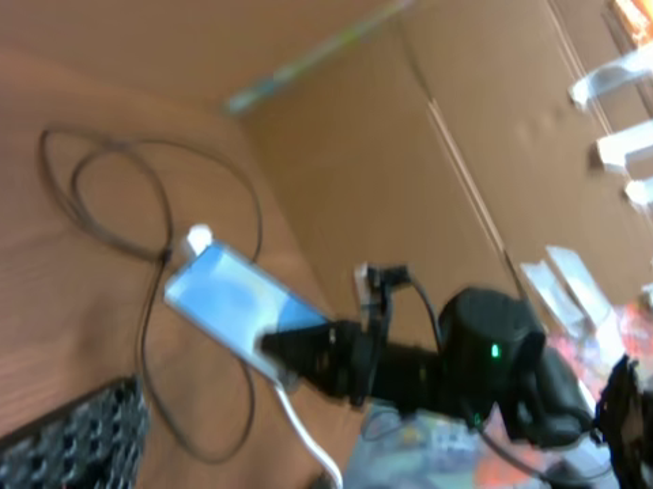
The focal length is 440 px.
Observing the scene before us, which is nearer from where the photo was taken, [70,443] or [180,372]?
[70,443]

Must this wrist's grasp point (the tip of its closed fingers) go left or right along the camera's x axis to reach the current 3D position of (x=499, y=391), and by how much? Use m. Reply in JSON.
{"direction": "right", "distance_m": 0.132}

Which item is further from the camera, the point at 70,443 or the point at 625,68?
the point at 625,68

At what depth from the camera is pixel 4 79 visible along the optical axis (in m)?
0.558

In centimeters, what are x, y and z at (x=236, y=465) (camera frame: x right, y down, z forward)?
(-11.8, 29.3, 59.2)

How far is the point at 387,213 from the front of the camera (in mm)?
1054

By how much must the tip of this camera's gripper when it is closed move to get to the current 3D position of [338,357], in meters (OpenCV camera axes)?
(0.004, 0.063, 0.283)

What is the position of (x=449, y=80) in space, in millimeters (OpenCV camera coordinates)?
(275, -365, 965)

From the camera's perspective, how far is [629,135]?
875mm

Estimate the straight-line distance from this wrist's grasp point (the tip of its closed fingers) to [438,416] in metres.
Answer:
0.306

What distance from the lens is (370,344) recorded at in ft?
1.211

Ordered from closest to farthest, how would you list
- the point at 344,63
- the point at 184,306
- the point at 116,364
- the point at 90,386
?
the point at 184,306
the point at 90,386
the point at 116,364
the point at 344,63

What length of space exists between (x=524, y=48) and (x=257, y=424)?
89.9 centimetres

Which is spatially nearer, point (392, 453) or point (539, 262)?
point (539, 262)

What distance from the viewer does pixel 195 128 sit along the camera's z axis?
3.007 ft

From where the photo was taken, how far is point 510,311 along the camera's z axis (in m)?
0.333

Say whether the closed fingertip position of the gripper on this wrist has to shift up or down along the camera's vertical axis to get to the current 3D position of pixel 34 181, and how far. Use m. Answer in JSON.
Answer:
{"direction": "up", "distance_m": 0.106}

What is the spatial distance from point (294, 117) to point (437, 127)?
34.4 cm

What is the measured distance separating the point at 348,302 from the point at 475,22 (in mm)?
707

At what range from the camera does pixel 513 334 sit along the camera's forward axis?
314 mm

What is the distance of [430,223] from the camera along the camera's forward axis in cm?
102.6

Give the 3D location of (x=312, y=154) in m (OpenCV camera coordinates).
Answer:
(-0.032, -0.220, 1.084)

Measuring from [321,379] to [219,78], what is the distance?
77.3cm

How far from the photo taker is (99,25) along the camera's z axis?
0.641 meters

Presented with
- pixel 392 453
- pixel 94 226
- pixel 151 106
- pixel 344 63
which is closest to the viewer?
pixel 94 226

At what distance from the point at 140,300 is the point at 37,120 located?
10.09 inches

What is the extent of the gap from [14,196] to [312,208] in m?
0.680
